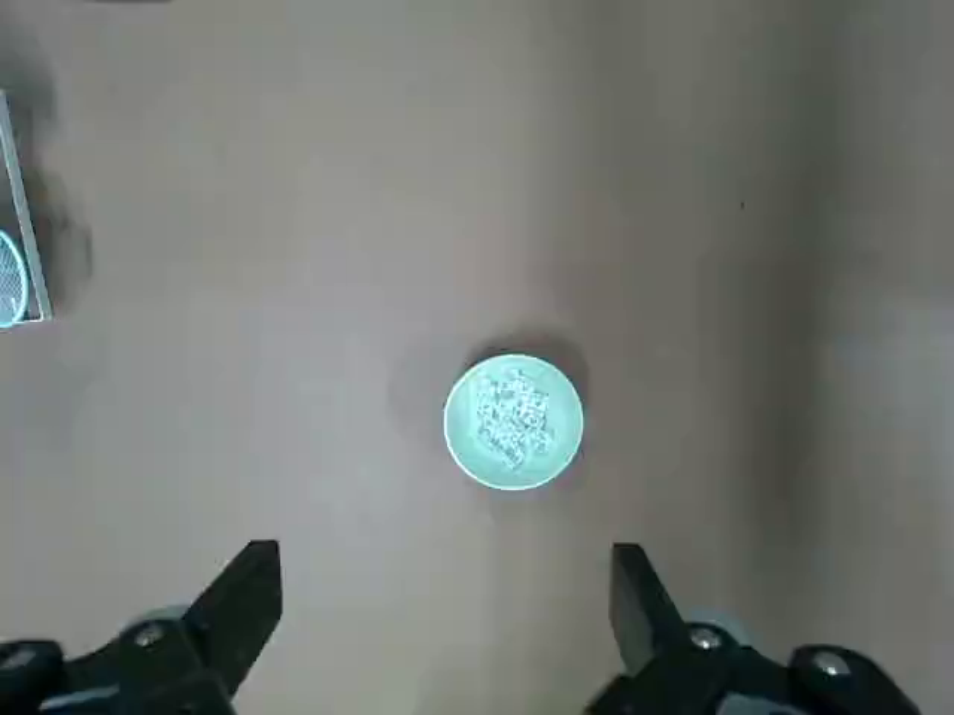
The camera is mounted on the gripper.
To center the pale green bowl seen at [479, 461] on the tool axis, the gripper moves 1 mm right and 100 mm down.
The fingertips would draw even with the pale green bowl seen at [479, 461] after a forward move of 421 mm.
